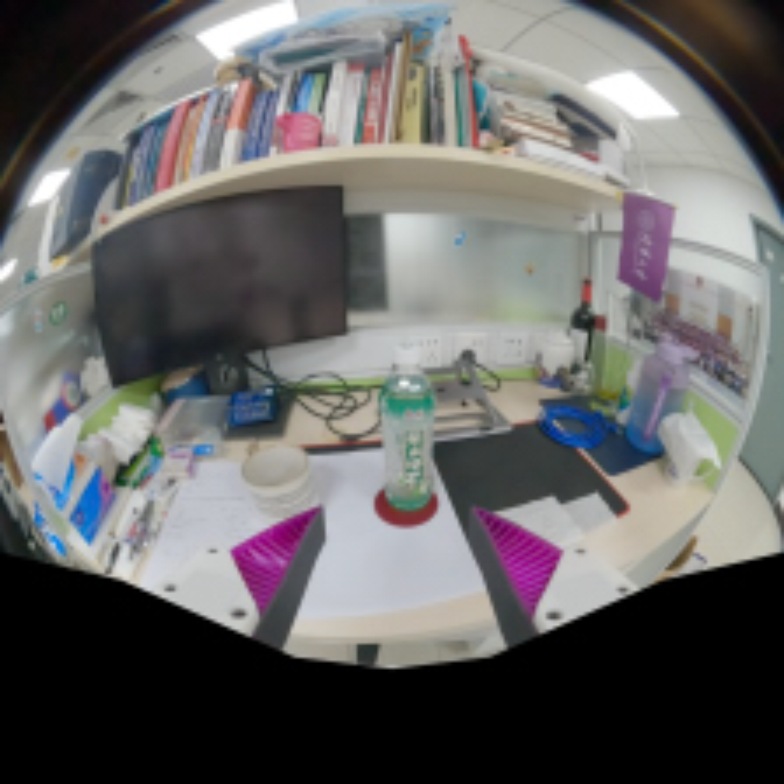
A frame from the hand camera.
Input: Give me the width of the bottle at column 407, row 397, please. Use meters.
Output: In reality, the bottle at column 407, row 397 is 0.052 meters wide.
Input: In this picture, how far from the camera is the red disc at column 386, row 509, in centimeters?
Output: Seen from the camera, the red disc at column 386, row 509 lies at a depth of 38.6 centimeters.
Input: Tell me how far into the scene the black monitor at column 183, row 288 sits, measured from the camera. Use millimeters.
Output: The z-distance from the camera to the black monitor at column 183, row 288 is 453 millimeters.
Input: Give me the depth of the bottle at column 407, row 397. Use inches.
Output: In this image, the depth of the bottle at column 407, row 397 is roughly 12.1 inches.
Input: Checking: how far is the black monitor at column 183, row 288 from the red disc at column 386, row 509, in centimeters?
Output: The straight-line distance between the black monitor at column 183, row 288 and the red disc at column 386, row 509 is 52.5 centimeters.
